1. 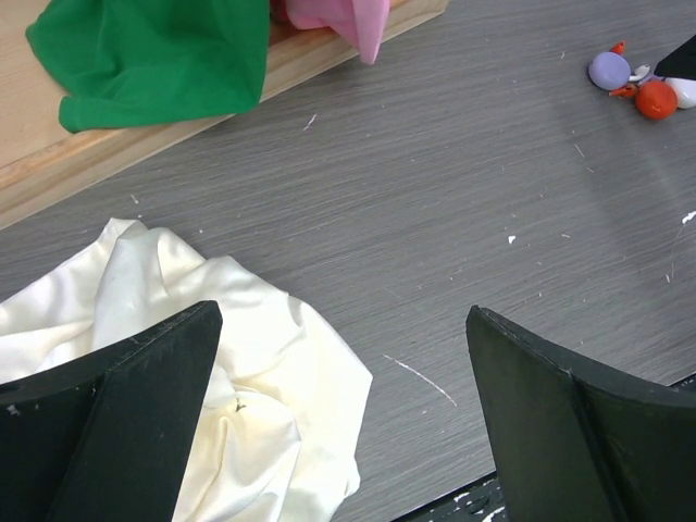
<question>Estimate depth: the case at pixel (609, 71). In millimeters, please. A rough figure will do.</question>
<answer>507 millimetres</answer>
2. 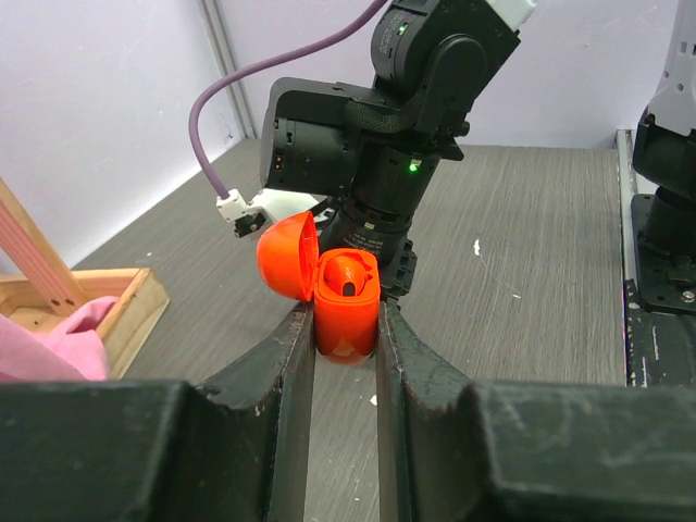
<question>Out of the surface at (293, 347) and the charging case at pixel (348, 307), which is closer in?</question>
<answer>The surface at (293, 347)</answer>
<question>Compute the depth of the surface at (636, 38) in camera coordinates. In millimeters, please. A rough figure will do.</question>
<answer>597 millimetres</answer>
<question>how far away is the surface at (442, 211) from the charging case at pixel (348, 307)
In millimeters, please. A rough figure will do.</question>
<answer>482 millimetres</answer>
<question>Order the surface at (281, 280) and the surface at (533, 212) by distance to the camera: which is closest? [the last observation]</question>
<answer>The surface at (281, 280)</answer>
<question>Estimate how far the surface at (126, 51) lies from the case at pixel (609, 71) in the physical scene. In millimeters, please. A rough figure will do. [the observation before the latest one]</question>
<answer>540 millimetres</answer>
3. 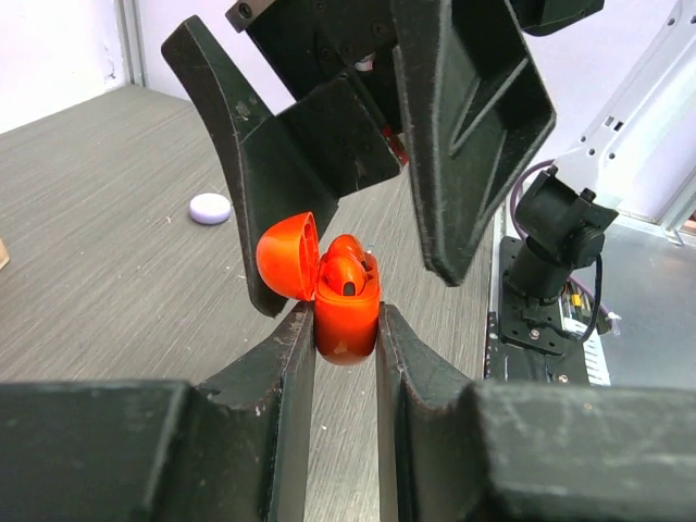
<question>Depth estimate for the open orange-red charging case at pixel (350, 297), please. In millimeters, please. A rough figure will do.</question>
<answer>124 millimetres</answer>
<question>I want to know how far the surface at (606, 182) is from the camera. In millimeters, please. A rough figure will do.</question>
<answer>393 millimetres</answer>
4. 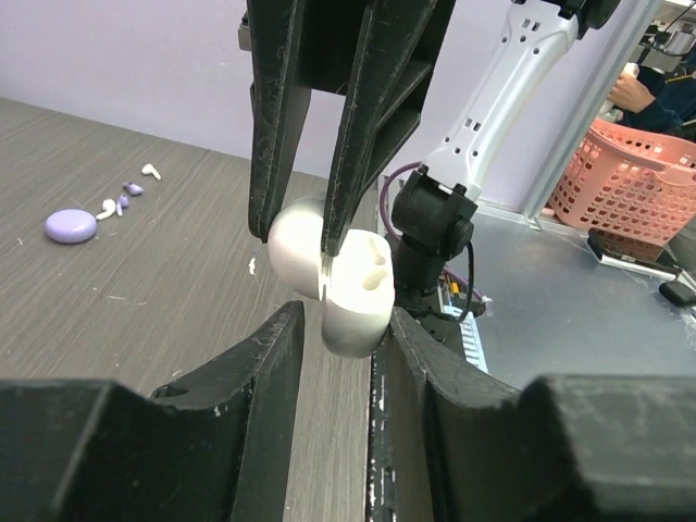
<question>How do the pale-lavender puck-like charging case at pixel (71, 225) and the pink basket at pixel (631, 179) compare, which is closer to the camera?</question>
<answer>The pale-lavender puck-like charging case</answer>
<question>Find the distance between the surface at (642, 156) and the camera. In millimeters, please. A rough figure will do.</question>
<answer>701 millimetres</answer>
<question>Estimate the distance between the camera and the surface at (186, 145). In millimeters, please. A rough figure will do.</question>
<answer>719 millimetres</answer>
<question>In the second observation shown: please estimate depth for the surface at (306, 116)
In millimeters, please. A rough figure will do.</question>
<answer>251 millimetres</answer>
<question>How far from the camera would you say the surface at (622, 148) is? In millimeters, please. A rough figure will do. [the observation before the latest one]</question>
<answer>380 millimetres</answer>
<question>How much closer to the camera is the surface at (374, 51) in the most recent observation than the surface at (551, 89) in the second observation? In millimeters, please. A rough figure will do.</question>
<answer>562 millimetres</answer>
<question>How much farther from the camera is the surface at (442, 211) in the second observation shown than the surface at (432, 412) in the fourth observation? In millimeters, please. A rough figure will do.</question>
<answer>511 millimetres</answer>
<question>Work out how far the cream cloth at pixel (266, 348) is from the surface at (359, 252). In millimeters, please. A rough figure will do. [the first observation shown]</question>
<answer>138 millimetres</answer>
